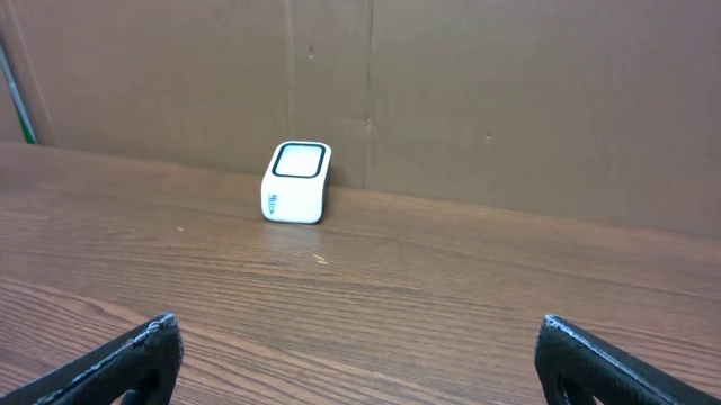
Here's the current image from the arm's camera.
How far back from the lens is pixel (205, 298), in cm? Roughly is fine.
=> That's 38 centimeters.
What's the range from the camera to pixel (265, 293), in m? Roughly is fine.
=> I'd estimate 0.39 meters.
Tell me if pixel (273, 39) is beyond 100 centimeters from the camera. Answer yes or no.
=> No.
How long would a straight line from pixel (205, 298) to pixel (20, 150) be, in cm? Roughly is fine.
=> That's roughly 77 centimeters.
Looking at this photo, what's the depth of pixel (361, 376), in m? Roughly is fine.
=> Maybe 0.30 meters.
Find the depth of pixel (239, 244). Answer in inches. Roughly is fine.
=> Its depth is about 19 inches.
